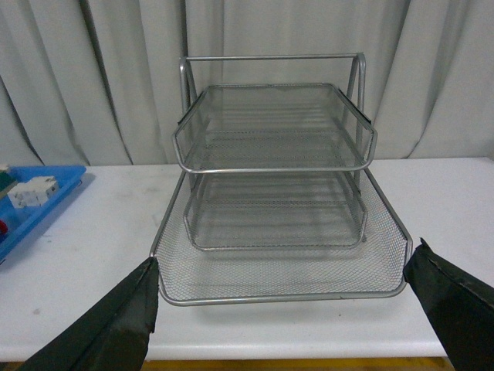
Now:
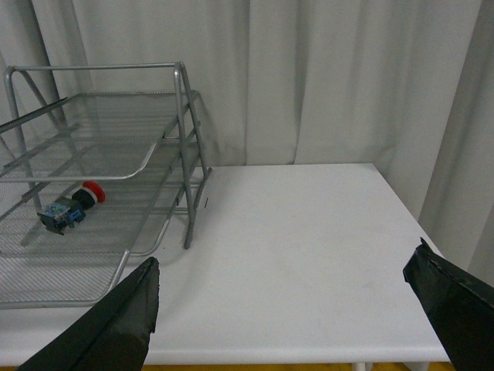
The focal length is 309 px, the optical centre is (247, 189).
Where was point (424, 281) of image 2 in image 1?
on the gripper
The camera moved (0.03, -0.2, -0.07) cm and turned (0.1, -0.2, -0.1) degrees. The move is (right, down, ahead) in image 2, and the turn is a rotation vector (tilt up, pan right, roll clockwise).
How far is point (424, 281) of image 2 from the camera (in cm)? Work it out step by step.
Same point in image 1: it moves with the camera, so can't triangulate
Estimated depth ≈ 9.2 cm
